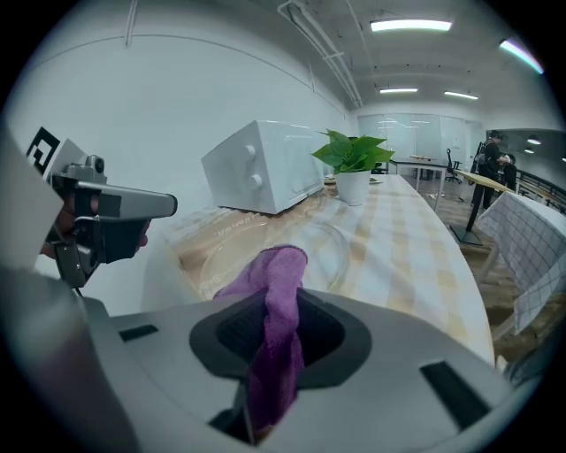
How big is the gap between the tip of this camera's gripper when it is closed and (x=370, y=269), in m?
0.134

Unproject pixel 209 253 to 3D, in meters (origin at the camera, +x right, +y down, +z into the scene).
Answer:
(-0.166, 0.064, 0.273)

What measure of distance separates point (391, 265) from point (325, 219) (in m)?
0.183

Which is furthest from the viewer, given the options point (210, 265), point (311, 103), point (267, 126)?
point (311, 103)

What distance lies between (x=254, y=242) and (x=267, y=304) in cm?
20.1

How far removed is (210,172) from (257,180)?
13.88 inches

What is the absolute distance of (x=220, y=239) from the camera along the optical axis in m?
0.325

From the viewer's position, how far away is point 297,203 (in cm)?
45.2

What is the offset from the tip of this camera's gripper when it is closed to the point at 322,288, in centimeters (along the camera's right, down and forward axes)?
(5.5, 2.5, 4.4)

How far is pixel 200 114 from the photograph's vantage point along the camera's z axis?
0.656 meters

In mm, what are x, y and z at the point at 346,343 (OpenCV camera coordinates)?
(27, 50, 42)

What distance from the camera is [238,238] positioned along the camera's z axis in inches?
12.27

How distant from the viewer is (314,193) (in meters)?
0.498

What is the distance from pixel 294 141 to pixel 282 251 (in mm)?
373

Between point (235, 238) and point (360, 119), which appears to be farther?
point (360, 119)

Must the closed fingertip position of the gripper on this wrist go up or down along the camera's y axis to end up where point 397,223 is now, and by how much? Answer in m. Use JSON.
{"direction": "up", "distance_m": 0.056}

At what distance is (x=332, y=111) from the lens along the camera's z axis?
7.715 feet

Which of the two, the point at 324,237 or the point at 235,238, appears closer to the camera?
the point at 324,237

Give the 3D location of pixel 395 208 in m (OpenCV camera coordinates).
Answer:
(0.300, -0.044, 0.293)

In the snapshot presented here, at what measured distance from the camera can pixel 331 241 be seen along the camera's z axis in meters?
0.233

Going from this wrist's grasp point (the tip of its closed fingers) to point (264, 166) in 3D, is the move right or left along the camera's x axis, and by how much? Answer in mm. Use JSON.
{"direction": "left", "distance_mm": 39}

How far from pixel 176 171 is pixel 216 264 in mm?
771

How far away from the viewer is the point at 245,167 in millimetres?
368

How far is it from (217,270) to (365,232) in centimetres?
28.5

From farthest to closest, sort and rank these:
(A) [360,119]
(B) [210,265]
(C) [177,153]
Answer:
(A) [360,119], (C) [177,153], (B) [210,265]

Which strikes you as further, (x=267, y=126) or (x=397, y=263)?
(x=267, y=126)

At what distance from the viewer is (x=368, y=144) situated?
260 mm
